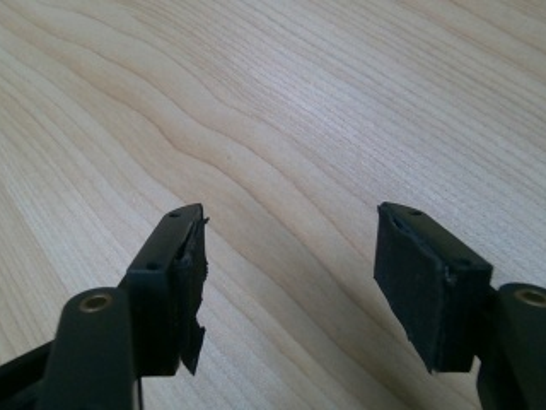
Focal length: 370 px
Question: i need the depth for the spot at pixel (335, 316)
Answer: Roughly 4.8 in from the viewpoint.

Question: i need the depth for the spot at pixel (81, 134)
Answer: Roughly 6.5 in from the viewpoint.

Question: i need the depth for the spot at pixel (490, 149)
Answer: Roughly 5.2 in from the viewpoint.

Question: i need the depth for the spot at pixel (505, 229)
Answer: Roughly 4.8 in from the viewpoint.

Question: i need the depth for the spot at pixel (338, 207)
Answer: Roughly 5.3 in from the viewpoint.

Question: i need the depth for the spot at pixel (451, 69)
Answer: Roughly 5.6 in from the viewpoint.

